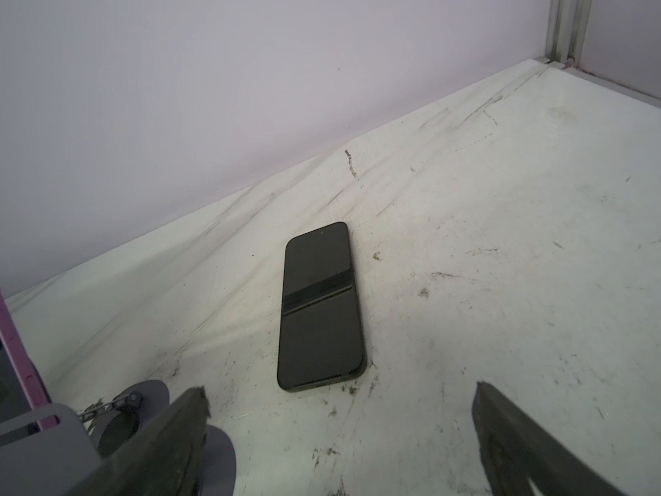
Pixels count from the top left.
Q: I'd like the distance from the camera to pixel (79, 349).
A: Looks like 34.6 centimetres.
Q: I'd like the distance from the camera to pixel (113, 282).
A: Looks like 41.6 centimetres.
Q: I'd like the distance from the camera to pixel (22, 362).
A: Looks like 17.2 centimetres.
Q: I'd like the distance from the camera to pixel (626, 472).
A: Looks like 12.9 centimetres.
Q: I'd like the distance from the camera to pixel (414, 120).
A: Looks like 38.1 centimetres.
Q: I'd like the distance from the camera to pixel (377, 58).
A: Looks like 37.8 centimetres.
